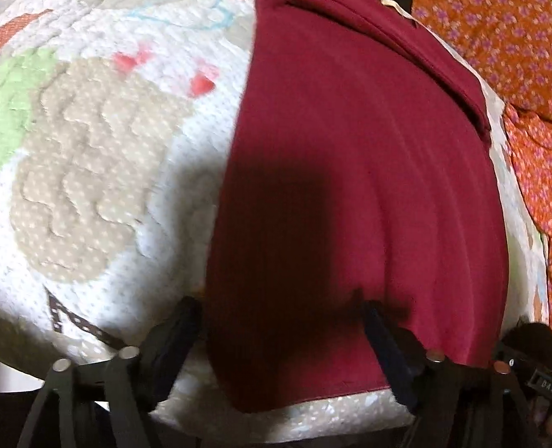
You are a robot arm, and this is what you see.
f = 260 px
Where along the depth axis is the surface at (110, 227), counting from the camera?
[A] 9.5 centimetres
[B] 6.1 centimetres
Answer:
[A]
23 centimetres — is the surface at (95, 93) closer than that to the camera?
[A] Yes
[B] No
Answer:
[A]
Is the surface at (360, 386) or the surface at (236, 76) the nearer one?
[A] the surface at (236, 76)
[B] the surface at (360, 386)
Answer:
[B]
What's the depth of the dark red garment at (351, 185) in this frame?
[A] 22.6 centimetres
[B] 4.8 centimetres
[C] 13.5 centimetres
[D] 8.1 centimetres
Answer:
[C]
Which one's further back, the surface at (261, 361) or the surface at (314, 146)?
[A] the surface at (261, 361)
[B] the surface at (314, 146)
Answer:
[B]
Could you work out the distance between the dark red garment at (351, 185) and the quilted blanket at (89, 168)?
[A] 13.5 centimetres
[B] 107.3 centimetres
[C] 26.9 centimetres
[D] 53.7 centimetres
Answer:
[A]
How far does the surface at (261, 361) sit from the surface at (360, 386)?
[A] 5.8 centimetres
[B] 4.1 centimetres
Answer:
[A]
Tell me how far into the scene the surface at (330, 399) sits, measured from the camera.
[A] 11.0 centimetres
[B] 6.1 centimetres
Answer:
[A]
